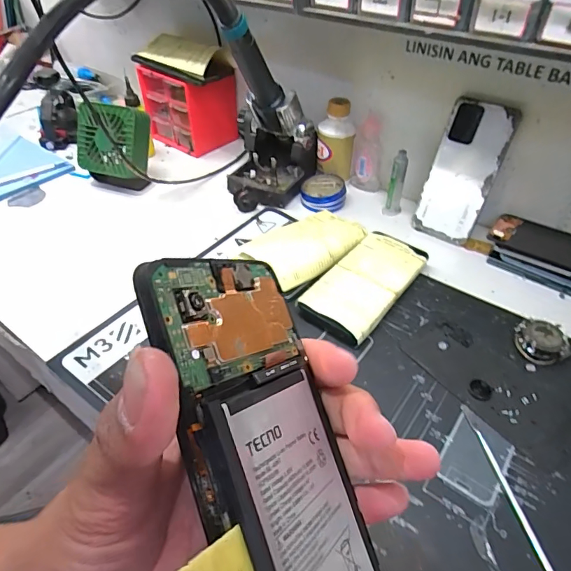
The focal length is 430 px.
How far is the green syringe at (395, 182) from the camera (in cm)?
57.2
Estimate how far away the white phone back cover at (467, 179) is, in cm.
52.3
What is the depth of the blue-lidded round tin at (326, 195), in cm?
61.2
